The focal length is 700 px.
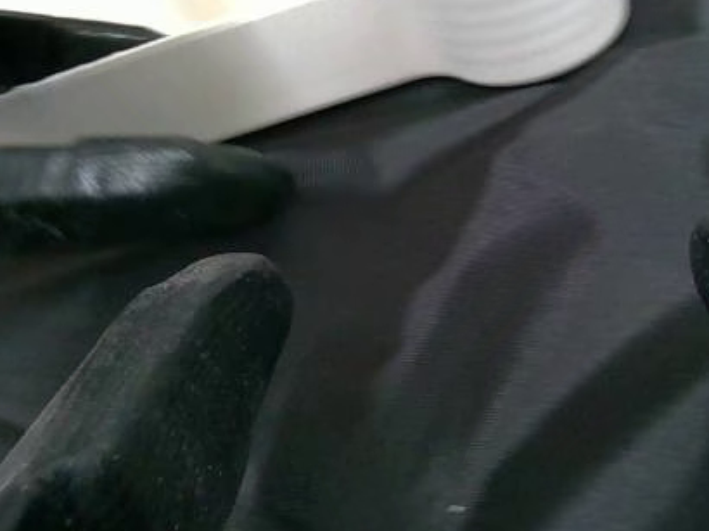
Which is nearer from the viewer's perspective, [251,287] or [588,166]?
[251,287]

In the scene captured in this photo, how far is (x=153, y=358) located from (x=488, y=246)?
89 millimetres

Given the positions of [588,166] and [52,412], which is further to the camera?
[588,166]

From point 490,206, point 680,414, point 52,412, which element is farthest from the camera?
point 490,206

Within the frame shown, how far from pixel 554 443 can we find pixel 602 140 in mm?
75

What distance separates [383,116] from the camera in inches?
7.57

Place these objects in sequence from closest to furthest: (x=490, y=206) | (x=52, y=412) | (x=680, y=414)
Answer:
(x=52, y=412) < (x=680, y=414) < (x=490, y=206)

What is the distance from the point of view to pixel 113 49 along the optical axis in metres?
0.225

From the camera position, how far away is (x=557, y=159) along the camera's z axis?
157 mm

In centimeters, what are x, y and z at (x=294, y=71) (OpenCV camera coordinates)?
(-1.6, -5.4, 19.5)

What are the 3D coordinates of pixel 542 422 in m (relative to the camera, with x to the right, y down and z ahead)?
(0.032, 0.027, 0.119)

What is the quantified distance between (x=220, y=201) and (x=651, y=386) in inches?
4.20

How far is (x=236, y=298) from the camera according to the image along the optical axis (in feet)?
0.289

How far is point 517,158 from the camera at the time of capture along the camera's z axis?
162 mm

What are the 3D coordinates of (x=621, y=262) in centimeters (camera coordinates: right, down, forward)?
(5.2, -0.1, 13.3)

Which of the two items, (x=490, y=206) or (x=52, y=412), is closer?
(x=52, y=412)

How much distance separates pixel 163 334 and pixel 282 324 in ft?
0.093

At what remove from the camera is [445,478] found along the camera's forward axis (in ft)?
0.403

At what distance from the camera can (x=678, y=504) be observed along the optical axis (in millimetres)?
104

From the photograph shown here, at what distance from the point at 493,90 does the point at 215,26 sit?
0.245 ft

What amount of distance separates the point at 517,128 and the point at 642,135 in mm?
30

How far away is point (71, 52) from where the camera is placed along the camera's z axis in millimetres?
228

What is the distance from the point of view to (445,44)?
0.179 m
